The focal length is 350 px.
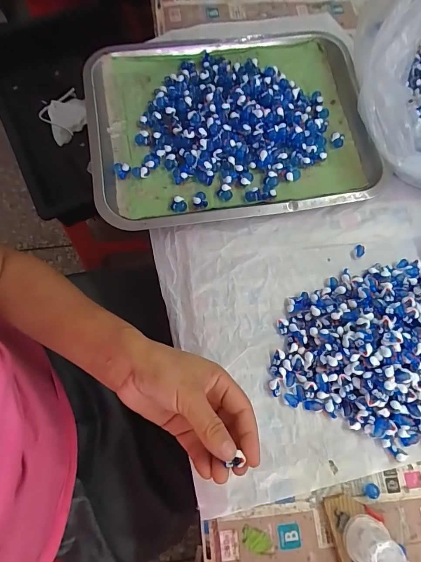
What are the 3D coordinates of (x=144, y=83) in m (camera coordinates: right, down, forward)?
(-0.089, -0.266, 0.467)

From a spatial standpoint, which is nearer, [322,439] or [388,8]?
[322,439]

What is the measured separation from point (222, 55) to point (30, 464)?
1.806 ft

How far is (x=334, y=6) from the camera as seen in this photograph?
538 millimetres

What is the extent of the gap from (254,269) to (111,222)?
17.1cm

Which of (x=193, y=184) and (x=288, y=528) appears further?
(x=193, y=184)

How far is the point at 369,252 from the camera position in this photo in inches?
15.84

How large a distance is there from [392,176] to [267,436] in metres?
0.339

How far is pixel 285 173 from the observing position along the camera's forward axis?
42.2cm

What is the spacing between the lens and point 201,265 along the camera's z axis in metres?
0.394

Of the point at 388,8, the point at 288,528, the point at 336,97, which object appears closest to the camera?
the point at 288,528

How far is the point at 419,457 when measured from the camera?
1.111ft

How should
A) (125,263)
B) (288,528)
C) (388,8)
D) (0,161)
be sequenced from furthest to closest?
(0,161)
(125,263)
(388,8)
(288,528)

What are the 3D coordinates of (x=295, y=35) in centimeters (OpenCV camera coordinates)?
(11.9, -34.3, 48.4)

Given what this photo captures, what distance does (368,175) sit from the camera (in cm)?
42.0

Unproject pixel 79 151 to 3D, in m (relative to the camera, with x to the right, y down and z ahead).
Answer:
(-0.281, -0.277, 0.740)

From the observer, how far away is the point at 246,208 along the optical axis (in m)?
0.396

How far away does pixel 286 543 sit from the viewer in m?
0.316

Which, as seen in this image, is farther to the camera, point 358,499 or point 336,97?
point 336,97

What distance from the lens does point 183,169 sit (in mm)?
413

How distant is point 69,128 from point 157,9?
0.324m

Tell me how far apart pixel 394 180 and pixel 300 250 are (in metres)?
0.153

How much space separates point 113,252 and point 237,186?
2.156ft
